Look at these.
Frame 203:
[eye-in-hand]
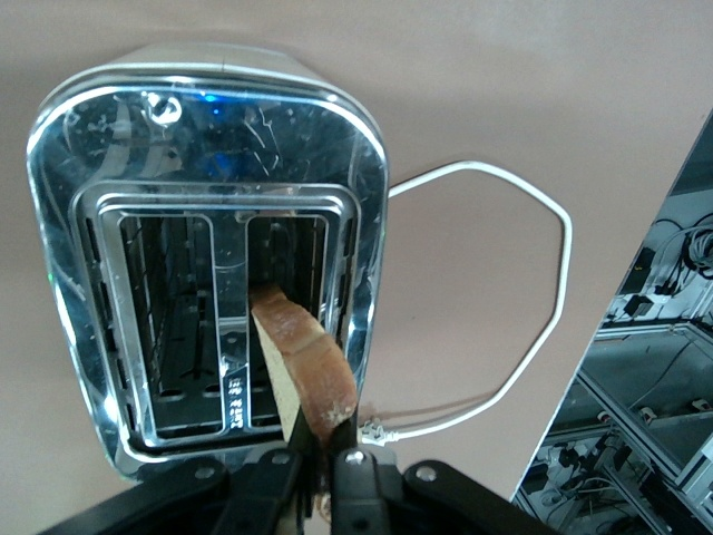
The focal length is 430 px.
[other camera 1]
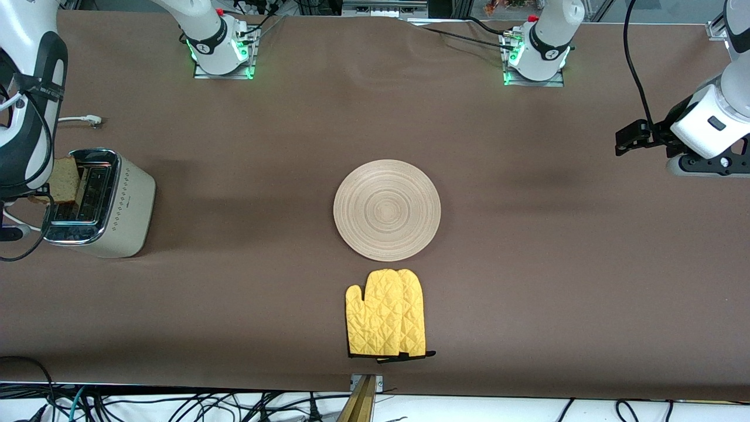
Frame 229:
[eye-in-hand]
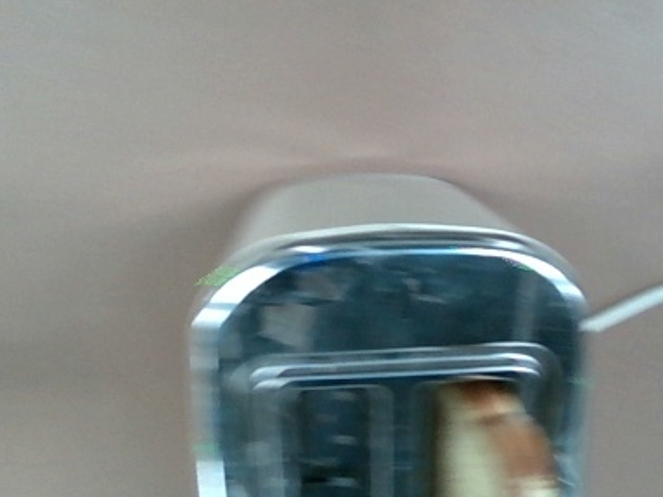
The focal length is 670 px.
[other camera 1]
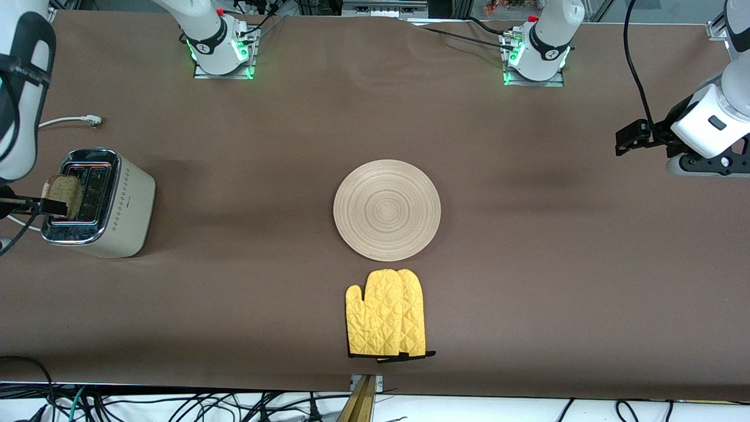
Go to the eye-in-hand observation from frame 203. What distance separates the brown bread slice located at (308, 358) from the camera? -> 14.6 centimeters
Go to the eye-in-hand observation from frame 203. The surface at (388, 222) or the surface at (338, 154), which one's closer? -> the surface at (338, 154)
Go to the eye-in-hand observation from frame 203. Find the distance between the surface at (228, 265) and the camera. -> 20.1 centimeters
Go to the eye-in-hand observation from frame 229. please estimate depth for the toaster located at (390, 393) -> 25.2 centimeters
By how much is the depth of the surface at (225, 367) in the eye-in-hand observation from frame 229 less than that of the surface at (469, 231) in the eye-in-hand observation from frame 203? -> 20.0 centimeters
